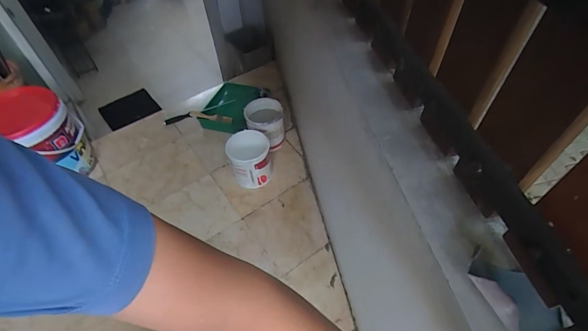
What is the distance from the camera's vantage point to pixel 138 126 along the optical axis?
69.57 inches

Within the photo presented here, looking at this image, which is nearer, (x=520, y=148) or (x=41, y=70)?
(x=520, y=148)

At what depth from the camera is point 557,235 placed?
1.143ft

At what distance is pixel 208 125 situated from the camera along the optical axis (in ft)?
5.583

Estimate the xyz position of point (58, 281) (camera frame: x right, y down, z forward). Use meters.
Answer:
(-0.126, 0.062, 0.180)

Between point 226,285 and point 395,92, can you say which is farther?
point 395,92

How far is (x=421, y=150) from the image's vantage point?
22.49 inches

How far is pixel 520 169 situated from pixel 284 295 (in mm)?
313

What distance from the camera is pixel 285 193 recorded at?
149.2cm

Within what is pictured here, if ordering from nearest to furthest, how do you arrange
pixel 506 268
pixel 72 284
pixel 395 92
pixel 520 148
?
pixel 72 284, pixel 520 148, pixel 506 268, pixel 395 92

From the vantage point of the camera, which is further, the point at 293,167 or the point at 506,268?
the point at 293,167

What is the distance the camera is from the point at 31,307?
18.8 cm

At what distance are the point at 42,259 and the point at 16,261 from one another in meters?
0.011

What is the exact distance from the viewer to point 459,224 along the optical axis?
0.480m

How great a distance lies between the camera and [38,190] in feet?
0.558

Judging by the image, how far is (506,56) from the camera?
39.1 cm

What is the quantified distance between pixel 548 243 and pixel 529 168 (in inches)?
3.27

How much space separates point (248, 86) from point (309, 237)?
101.4cm

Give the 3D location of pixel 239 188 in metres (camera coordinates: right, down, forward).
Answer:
(-0.247, 0.103, 1.510)

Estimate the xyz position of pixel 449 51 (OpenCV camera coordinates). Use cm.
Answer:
(23.3, -17.1, 50.3)

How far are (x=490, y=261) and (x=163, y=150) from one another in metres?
1.624

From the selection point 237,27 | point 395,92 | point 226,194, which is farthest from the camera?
point 237,27

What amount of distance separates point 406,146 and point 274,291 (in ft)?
1.326
